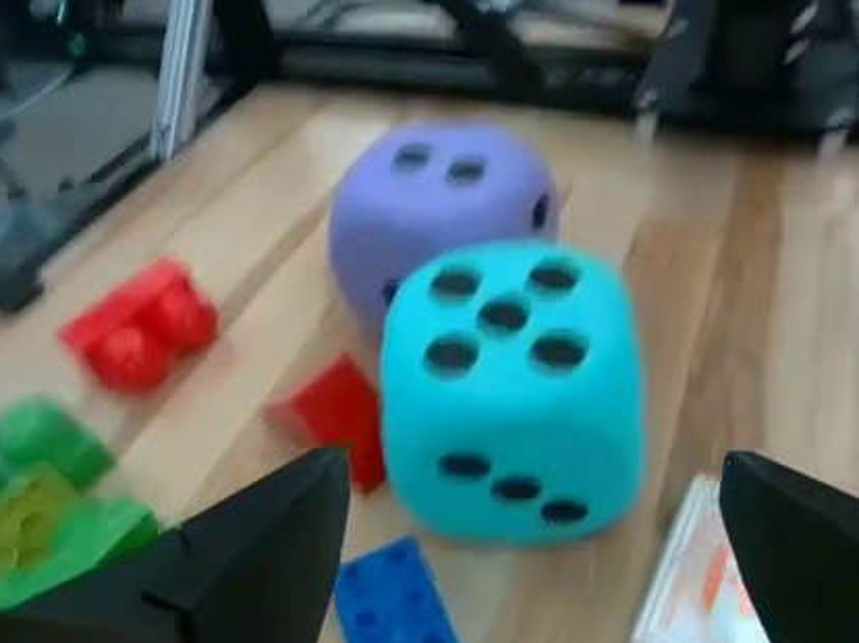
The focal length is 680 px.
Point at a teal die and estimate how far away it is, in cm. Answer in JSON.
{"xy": [511, 390], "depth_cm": 19.6}
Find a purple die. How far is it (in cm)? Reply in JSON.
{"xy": [438, 208], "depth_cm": 26.6}
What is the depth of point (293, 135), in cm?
47.5
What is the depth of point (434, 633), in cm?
20.7
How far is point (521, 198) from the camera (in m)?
0.277
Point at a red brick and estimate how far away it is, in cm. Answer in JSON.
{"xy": [335, 415], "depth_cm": 26.5}
